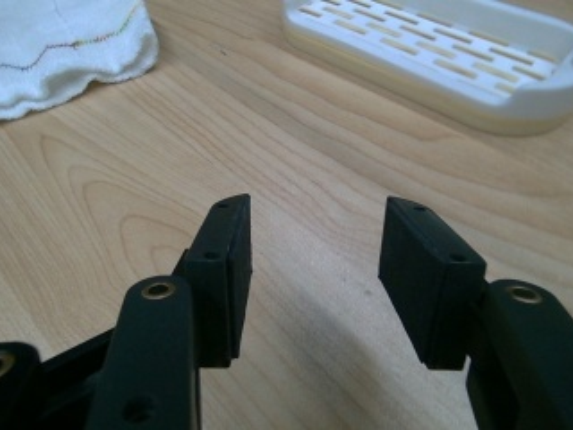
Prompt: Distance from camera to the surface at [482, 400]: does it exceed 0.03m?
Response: Yep.

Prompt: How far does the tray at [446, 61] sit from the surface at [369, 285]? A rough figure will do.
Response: Measured point to point, the surface at [369, 285] and the tray at [446, 61] are 0.13m apart.

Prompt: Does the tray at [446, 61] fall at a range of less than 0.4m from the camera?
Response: Yep.

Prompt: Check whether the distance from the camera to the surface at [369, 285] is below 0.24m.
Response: Yep.

